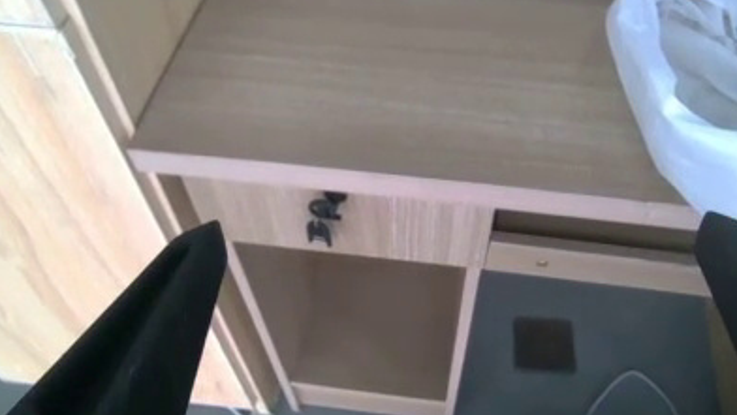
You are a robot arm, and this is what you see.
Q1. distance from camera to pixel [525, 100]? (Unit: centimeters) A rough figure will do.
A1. ~55 centimeters.

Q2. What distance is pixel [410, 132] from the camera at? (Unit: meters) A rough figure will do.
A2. ~0.53 meters.

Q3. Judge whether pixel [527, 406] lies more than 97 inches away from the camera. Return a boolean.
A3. False

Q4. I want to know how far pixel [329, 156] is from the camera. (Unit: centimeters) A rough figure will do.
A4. ~51 centimeters.

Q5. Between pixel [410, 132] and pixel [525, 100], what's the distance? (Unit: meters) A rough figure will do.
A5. ~0.11 meters.

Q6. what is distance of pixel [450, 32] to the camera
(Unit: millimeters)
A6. ~614 millimeters.

